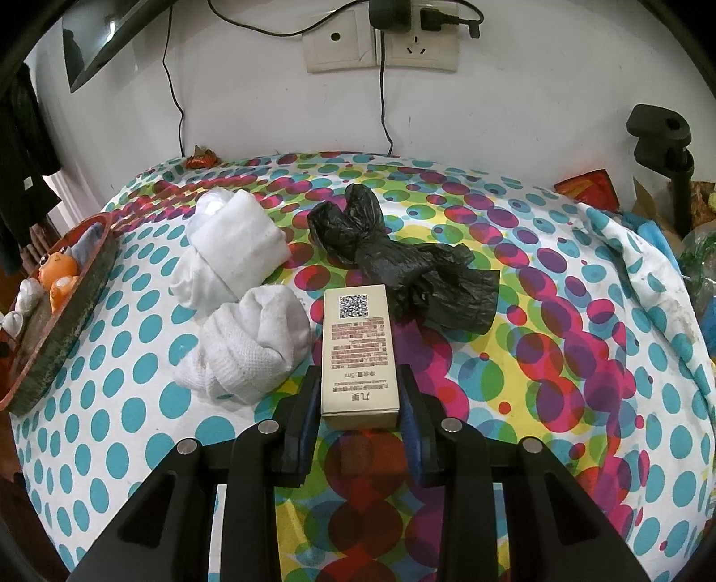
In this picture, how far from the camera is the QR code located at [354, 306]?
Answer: ~12.2 cm.
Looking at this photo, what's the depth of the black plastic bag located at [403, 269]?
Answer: ~13.0 cm.
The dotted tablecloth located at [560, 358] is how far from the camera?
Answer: ~12.3 cm.
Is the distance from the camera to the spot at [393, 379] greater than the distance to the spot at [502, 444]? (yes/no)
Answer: Yes.
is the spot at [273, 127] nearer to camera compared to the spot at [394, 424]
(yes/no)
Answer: No.
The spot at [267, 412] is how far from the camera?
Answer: ~12.2 cm.
